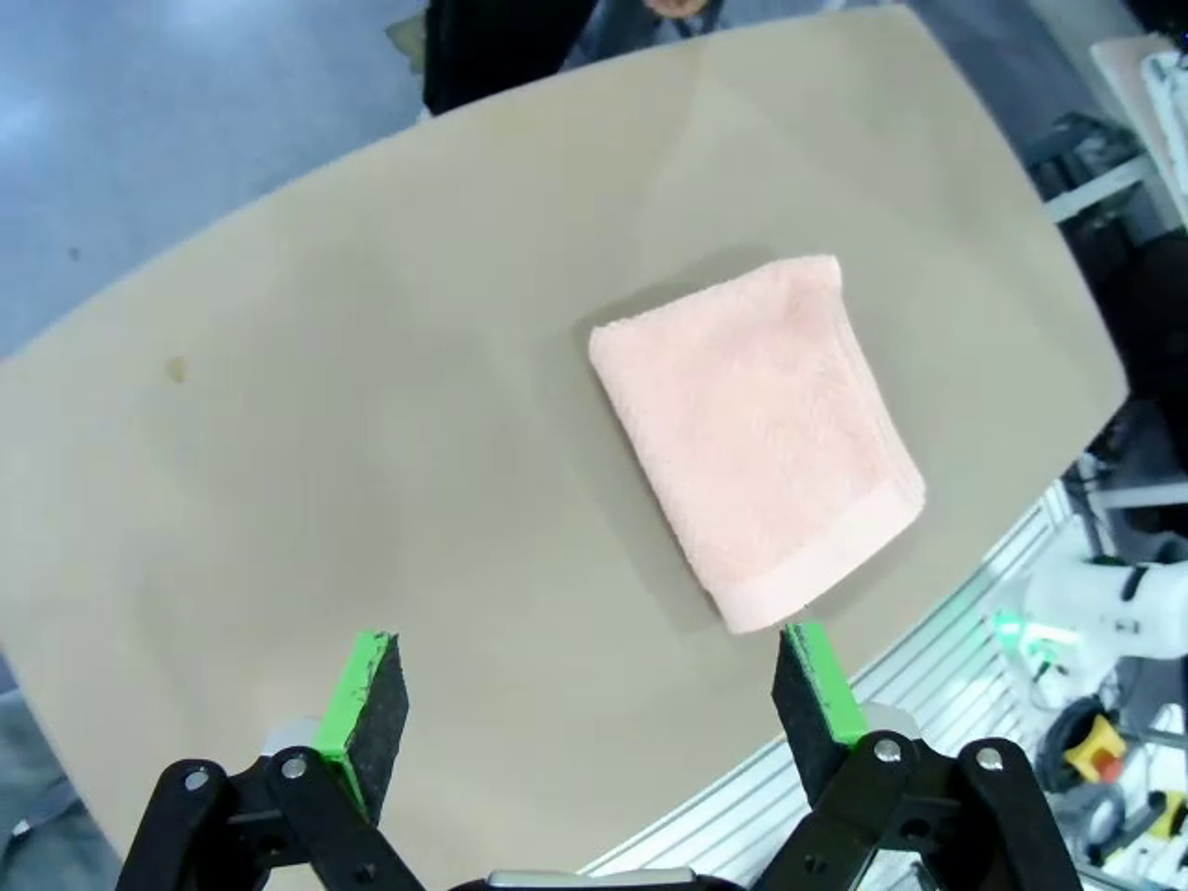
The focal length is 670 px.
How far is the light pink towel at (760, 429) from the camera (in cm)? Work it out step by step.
Physical size ≈ 23.9 cm
Edge pixels: (705, 290), (824, 590)
Size in pixels = √((824 − 705)² + (590 − 290)²) = 323 px
Depth = focal length × physical size ÷ size in pixels = 670 × 23.9 ÷ 323 = 49.6 cm
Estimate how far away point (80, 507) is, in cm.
41.2
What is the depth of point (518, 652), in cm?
48.1
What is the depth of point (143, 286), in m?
0.445
